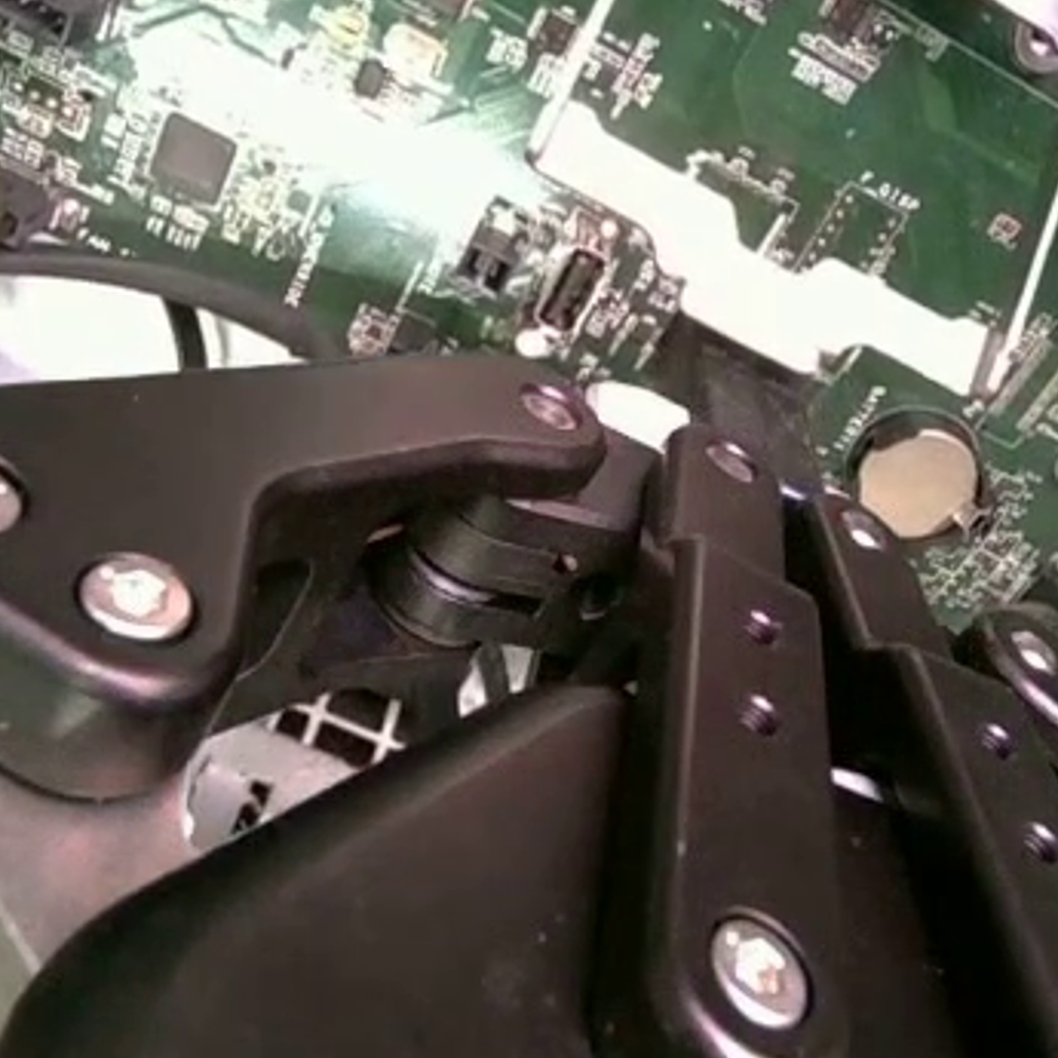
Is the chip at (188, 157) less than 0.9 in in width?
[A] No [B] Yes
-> [B] Yes
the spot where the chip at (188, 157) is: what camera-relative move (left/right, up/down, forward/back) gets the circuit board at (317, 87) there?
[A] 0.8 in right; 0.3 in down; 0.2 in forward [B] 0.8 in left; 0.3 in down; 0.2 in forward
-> [B] 0.8 in left; 0.3 in down; 0.2 in forward
